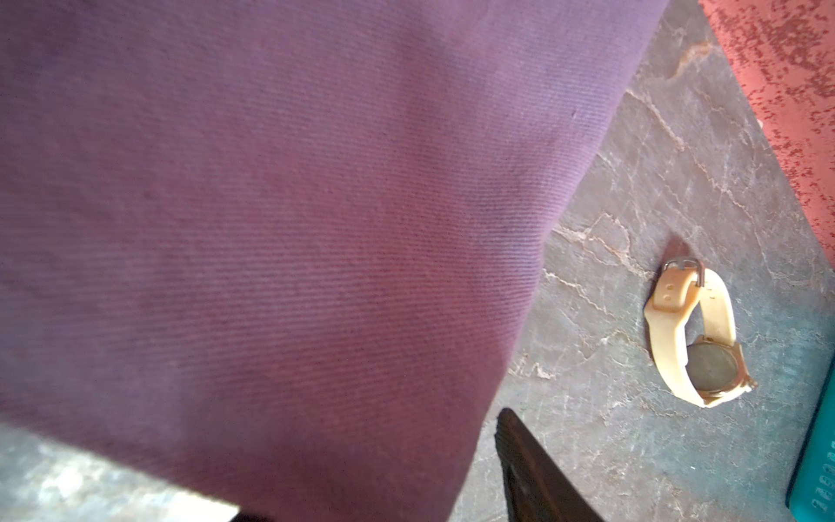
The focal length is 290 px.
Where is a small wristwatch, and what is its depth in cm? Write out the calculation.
Location: (703, 370)
Endpoints: (651, 345), (734, 320)
Span in pixels = sqrt((734 - 651)^2 + (345 - 320)^2) = 87 px
True span ≈ 4.9 cm
Distance from the camera = focal length * true span / span in pixels = 290 * 4.9 / 87 = 16.3 cm
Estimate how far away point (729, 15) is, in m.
0.175
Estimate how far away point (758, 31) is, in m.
0.183
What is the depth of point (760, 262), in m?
0.217
